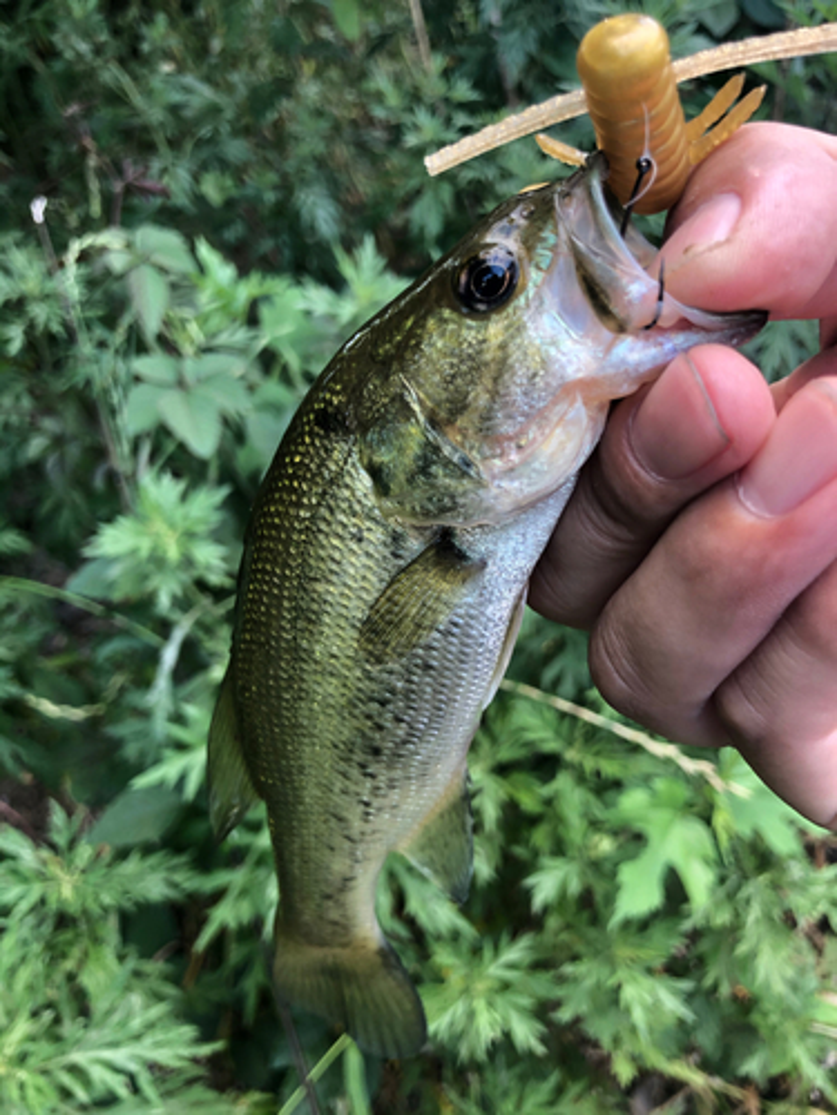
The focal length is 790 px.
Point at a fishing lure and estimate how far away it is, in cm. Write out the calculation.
Position in the image: (648, 112)
Endpoints: (605, 21), (681, 192)
Size in pixels = sqrt((681 - 605)^2 + (192 - 21)^2) = 187 px
Actual size ≈ 2.1 cm
Distance from the camera = focal length * actual size / size in pixels = 790 * 2.1 / 187 = 8.9 cm
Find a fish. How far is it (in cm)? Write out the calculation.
Position in the image: (422, 571)
Endpoints: (275, 986), (597, 157)
Size in pixels = sqrt((597 - 275)^2 + (986 - 157)^2) = 889 px
Actual size ≈ 14.2 cm
Distance from the camera = focal length * actual size / size in pixels = 790 * 14.2 / 889 = 12.6 cm
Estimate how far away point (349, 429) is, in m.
0.124
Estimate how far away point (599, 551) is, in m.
0.139
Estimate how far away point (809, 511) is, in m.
0.113
